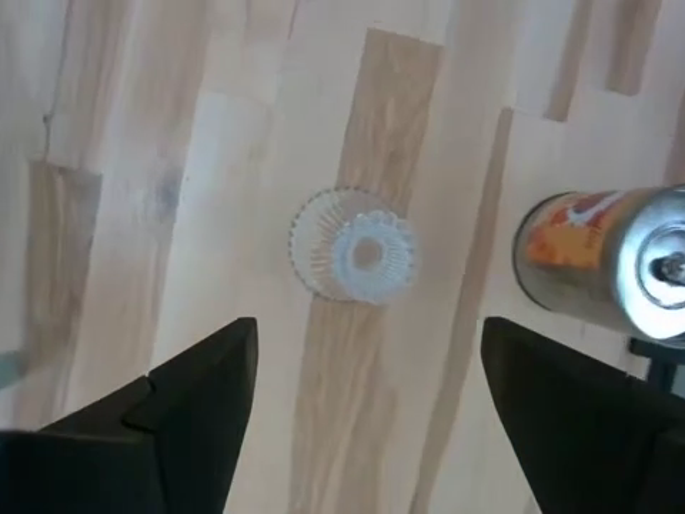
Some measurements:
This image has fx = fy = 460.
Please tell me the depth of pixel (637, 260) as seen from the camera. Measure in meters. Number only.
0.223

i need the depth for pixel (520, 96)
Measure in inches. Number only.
12.1

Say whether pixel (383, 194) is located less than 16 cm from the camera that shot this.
no

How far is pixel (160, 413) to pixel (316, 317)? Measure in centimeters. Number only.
22.6

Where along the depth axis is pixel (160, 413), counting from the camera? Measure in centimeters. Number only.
6.2

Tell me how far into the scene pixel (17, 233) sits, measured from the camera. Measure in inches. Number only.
10.4

